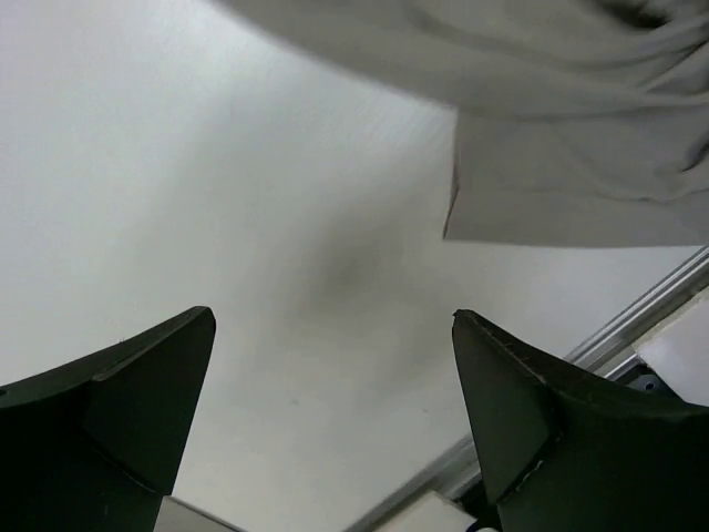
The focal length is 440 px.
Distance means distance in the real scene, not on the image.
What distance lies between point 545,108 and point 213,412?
0.324 meters

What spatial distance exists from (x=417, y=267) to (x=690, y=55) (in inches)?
7.73

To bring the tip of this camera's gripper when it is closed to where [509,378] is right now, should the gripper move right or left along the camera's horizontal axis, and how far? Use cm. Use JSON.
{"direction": "right", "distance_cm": 4.2}

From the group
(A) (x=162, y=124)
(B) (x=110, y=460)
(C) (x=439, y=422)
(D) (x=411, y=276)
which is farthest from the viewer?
(C) (x=439, y=422)

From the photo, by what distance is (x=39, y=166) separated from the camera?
0.867 feet

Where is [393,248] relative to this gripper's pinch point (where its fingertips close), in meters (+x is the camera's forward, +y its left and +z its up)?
(0.143, -0.037, 0.031)

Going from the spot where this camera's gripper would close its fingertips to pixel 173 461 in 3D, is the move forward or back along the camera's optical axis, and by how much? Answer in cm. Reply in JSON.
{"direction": "back", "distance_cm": 3.0}

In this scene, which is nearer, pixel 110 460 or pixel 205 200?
pixel 110 460

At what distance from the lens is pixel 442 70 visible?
0.245 m

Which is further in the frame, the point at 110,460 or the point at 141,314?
the point at 141,314

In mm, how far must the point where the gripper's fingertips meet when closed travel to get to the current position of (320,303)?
160

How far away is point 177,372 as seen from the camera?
0.400ft

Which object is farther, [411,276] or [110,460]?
[411,276]

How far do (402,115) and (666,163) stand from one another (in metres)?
0.170

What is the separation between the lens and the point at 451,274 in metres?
0.301

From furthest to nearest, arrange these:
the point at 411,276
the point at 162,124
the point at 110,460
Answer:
the point at 411,276 > the point at 162,124 > the point at 110,460

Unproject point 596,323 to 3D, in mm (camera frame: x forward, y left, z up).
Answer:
(320, -186, -39)

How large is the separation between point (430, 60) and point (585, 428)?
0.746ft

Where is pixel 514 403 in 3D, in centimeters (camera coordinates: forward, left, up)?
(9.4, -3.7, -2.9)

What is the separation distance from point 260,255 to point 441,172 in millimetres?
129

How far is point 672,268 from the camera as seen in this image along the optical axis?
0.303 meters

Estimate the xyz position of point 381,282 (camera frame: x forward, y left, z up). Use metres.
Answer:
(0.303, -0.025, -0.008)

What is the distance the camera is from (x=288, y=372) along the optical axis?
33.5 cm

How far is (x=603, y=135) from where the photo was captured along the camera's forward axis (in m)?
0.262

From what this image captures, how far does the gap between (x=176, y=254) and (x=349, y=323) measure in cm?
12.8

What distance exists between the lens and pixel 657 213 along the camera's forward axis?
285 millimetres

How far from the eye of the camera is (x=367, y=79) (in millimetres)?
247
